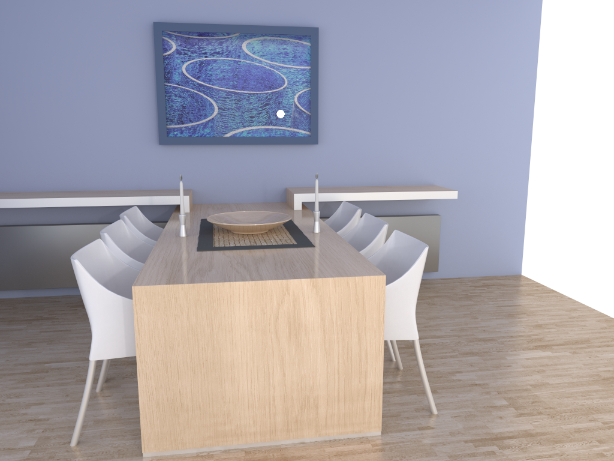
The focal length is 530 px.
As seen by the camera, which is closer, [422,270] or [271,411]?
[271,411]

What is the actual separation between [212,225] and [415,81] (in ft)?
7.29

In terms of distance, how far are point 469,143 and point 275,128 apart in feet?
5.57

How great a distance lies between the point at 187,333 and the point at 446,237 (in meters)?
3.15

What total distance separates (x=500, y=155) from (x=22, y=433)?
4.06m

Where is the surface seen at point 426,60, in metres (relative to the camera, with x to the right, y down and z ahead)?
(0.99, -1.40, 4.41)

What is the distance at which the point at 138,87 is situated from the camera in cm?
409

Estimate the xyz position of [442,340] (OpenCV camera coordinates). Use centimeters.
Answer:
(86, 69, 336)

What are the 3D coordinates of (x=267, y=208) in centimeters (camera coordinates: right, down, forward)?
(-30, -17, 406)

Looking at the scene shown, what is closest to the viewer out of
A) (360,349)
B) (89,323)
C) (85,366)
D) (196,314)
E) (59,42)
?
(196,314)

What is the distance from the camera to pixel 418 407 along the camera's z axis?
2540 millimetres

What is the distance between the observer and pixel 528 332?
11.4 feet

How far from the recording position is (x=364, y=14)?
14.0 feet

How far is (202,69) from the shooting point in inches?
160

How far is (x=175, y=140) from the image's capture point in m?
4.13

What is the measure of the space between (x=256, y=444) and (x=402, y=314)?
842 millimetres

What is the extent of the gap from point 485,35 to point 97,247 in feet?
11.7

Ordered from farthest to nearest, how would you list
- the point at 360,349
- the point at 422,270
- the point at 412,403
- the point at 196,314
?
1. the point at 412,403
2. the point at 422,270
3. the point at 360,349
4. the point at 196,314

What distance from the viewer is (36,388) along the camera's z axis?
8.95 ft

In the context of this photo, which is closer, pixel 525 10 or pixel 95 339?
pixel 95 339

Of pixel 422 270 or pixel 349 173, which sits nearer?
pixel 422 270

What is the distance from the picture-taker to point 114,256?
258cm

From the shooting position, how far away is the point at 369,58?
170 inches
